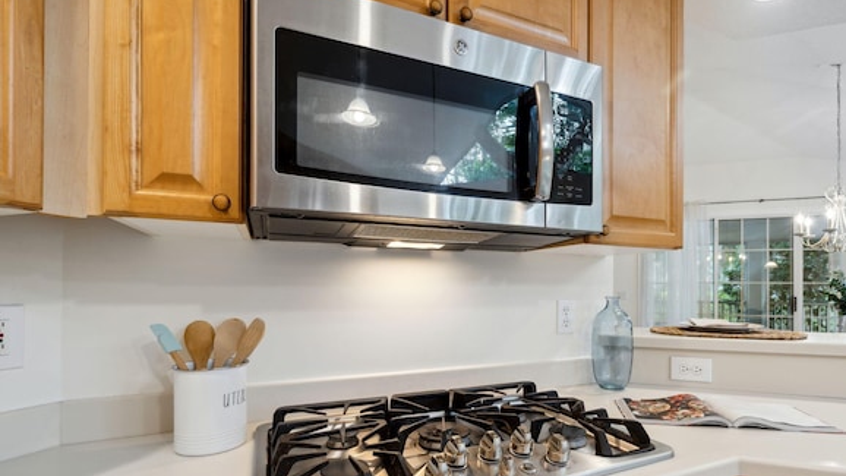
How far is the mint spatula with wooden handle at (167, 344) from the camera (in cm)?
94.7
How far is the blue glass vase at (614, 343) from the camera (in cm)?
151.2
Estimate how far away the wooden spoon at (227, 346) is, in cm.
101.1
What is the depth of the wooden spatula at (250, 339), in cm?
101.9
